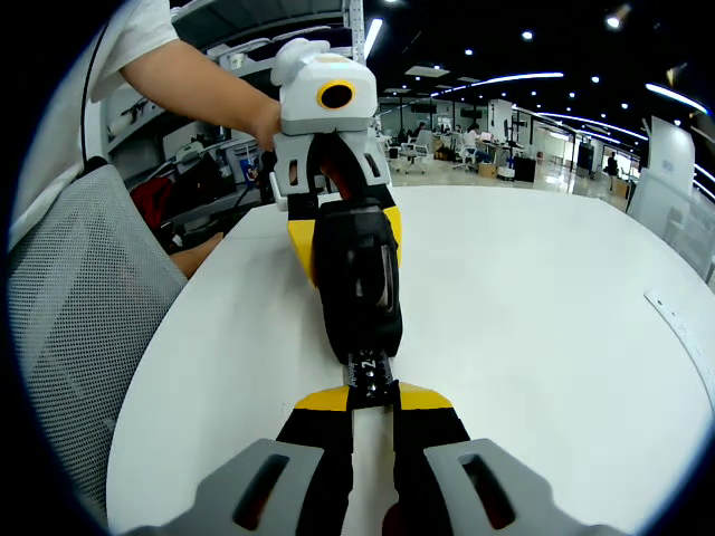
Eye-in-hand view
Prompt: Checking: how far is pixel [516, 162] from the blade at pixel [369, 370]? Report lengths in millimeters.
Response: Approximately 4936 millimeters.

Prompt: Give me the range from the camera to pixel [201, 388]. Report lengths in millimeters.
Response: Approximately 123 millimeters.

Prompt: Is the separation between the blade at pixel [369, 370] and the camera under 60 millimeters? (yes/no)
Response: No.

